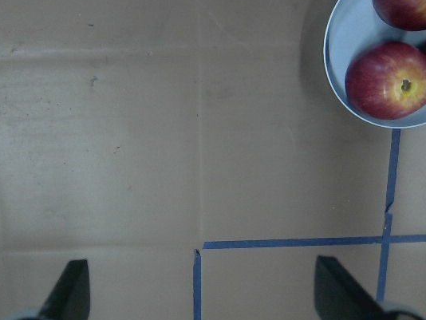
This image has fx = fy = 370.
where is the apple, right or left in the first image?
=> right
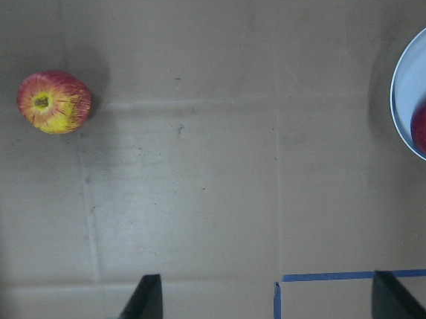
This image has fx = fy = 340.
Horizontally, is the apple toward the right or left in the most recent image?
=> left
